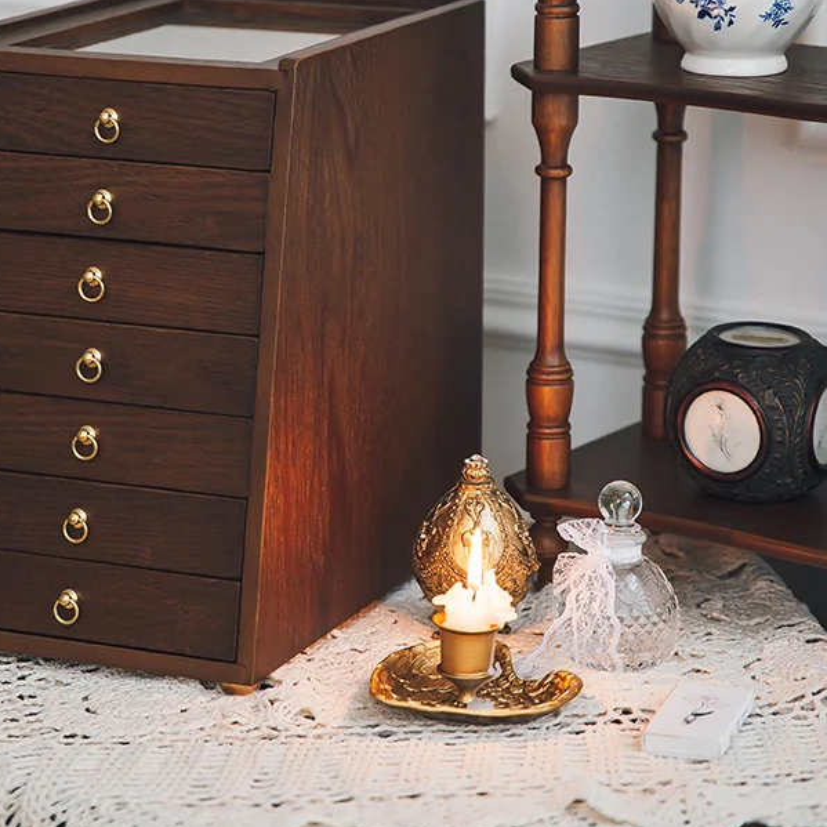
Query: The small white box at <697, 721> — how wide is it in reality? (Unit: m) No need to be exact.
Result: 0.05 m
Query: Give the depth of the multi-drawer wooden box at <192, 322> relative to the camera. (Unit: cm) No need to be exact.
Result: 163 cm
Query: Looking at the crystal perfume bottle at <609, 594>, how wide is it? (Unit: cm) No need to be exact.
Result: 7 cm
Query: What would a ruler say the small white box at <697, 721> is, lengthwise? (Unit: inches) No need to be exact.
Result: 3 in
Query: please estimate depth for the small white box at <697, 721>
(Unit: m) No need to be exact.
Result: 1.58 m
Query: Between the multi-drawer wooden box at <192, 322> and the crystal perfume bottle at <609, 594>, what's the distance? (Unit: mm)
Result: 287 mm
